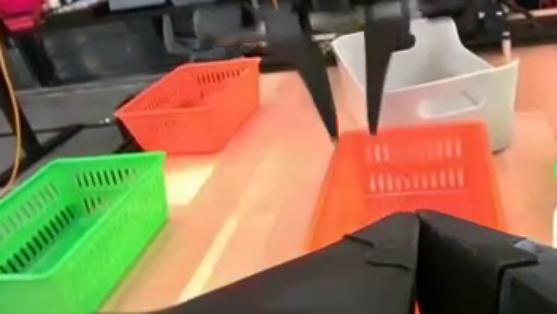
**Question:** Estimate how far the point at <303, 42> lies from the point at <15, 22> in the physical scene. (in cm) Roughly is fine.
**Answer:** 245 centimetres

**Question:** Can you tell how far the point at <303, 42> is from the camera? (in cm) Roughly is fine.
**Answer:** Looks like 34 centimetres.

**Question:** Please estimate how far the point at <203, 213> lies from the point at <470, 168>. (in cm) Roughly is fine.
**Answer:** About 24 centimetres apart.

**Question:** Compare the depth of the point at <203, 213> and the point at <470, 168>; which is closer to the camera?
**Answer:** The point at <470, 168> is nearer the lens.

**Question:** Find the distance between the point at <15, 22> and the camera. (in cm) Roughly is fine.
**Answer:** Roughly 244 centimetres from the viewpoint.

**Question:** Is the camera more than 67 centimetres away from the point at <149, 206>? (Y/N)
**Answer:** N

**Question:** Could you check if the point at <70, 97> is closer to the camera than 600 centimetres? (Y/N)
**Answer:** Y

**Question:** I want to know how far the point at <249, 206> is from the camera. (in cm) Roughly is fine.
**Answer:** Roughly 47 centimetres.

